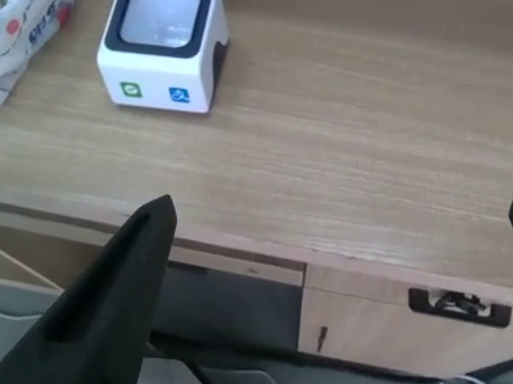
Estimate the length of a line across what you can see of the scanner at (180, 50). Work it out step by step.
Real size ≈ 11.4 cm
Edges: (101, 43), (225, 55)
Apparent size = sqrt((225 - 101)^2 + (55 - 43)^2) = 125 px
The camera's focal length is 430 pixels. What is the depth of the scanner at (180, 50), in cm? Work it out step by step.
Depth = focal length * real size / apparent size = 430 * 11.4 / 125 = 39.2 cm
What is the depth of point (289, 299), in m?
1.052
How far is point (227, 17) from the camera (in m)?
0.476
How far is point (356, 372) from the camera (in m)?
1.162
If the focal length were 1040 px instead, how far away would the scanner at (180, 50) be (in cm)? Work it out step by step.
Depth = focal length * real size / apparent size = 1040 * 11.4 / 125 = 94.8 cm
